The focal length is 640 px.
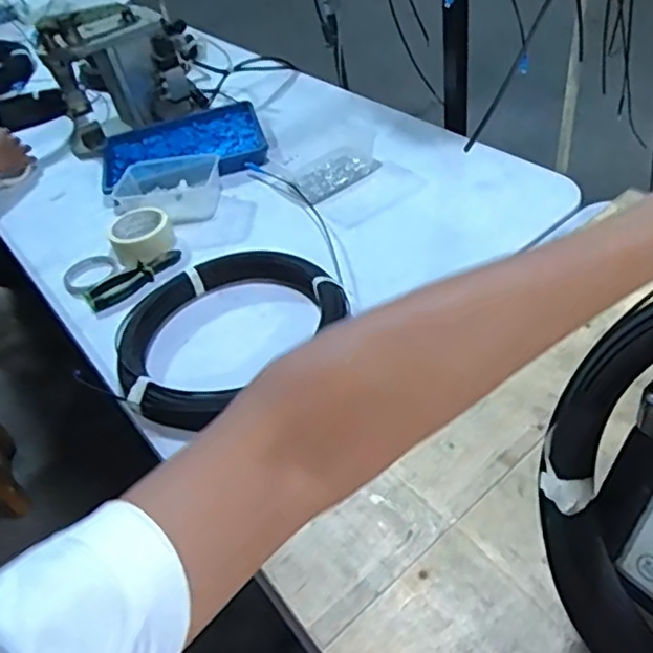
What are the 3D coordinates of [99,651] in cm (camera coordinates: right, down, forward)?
(-7.6, 10.8, 22.8)

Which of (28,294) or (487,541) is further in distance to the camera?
(28,294)

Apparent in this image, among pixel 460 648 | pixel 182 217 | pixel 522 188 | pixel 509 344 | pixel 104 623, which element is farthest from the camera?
pixel 182 217

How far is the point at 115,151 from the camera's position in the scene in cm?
136.7

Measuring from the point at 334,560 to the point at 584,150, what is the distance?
1.23 meters

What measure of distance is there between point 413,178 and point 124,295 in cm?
52.3

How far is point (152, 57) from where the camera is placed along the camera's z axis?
1359 millimetres

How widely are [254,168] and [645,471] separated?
95.9cm

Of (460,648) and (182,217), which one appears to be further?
(182,217)

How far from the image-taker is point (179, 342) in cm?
92.0

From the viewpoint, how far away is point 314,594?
2.001ft

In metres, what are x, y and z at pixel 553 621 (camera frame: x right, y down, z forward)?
(0.194, 0.249, 0.550)

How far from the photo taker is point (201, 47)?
1418 mm

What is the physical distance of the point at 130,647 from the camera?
0.23 m

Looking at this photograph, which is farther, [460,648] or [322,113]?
[322,113]

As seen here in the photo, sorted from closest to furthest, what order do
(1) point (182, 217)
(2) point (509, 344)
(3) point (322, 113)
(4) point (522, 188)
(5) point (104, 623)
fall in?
1. (5) point (104, 623)
2. (2) point (509, 344)
3. (4) point (522, 188)
4. (1) point (182, 217)
5. (3) point (322, 113)

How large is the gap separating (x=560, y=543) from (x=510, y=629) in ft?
0.47

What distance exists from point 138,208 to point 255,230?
212 millimetres

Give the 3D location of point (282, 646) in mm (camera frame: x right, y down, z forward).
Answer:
(-82, 618, 1298)

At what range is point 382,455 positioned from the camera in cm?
31.6

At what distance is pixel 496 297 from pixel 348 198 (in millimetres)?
827

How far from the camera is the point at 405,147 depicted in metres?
1.17

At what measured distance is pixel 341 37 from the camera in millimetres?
2580
